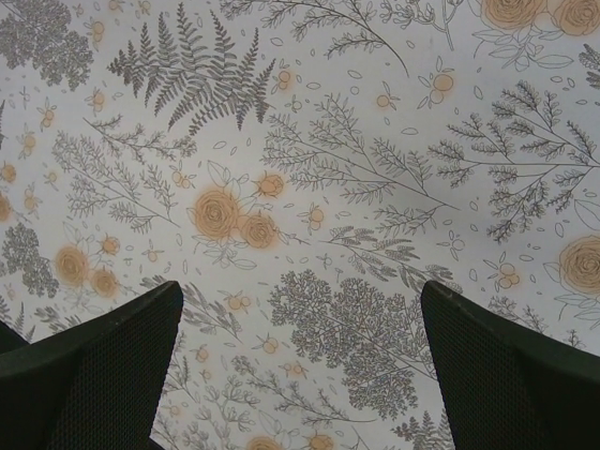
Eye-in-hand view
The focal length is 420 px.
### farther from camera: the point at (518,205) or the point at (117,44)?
point at (117,44)

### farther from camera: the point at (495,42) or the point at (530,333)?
point at (495,42)

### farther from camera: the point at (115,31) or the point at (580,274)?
point at (115,31)

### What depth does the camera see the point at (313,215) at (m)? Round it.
0.33

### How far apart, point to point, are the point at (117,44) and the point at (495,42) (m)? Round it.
0.30

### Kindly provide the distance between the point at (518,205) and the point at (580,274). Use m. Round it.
0.06

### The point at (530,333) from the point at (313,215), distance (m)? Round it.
0.24

